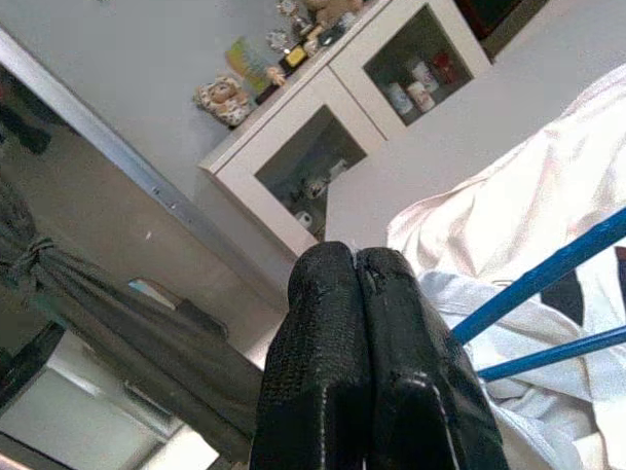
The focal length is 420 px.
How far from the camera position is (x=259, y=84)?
121.4 cm

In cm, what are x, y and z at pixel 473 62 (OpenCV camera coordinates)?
(42.2, -45.5, 108.3)

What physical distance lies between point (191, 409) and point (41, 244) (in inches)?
24.59

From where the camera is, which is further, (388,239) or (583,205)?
(388,239)

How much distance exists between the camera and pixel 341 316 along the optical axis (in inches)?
2.64

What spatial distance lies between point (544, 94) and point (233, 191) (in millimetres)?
643

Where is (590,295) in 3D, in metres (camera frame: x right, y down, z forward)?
(0.172, 0.038, 0.255)

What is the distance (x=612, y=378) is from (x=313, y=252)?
21.3 centimetres

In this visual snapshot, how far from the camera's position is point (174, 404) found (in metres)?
1.22

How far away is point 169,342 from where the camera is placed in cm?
118.6

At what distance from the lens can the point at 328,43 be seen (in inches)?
39.90

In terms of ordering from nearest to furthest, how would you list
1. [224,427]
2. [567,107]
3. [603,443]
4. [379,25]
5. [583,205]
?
[603,443], [583,205], [567,107], [379,25], [224,427]

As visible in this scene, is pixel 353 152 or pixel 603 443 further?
pixel 353 152

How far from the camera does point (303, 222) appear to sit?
3.423 feet

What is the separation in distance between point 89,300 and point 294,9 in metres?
1.02

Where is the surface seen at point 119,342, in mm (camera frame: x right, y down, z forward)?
(-535, 298, 1151)

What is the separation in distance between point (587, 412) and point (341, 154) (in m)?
0.91

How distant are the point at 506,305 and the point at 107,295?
1190mm

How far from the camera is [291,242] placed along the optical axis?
1.00 metres

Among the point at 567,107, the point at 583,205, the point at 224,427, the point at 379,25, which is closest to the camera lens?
the point at 583,205

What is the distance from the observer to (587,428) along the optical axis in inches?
8.65

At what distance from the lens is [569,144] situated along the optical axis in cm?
40.9

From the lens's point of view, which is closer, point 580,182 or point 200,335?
point 580,182
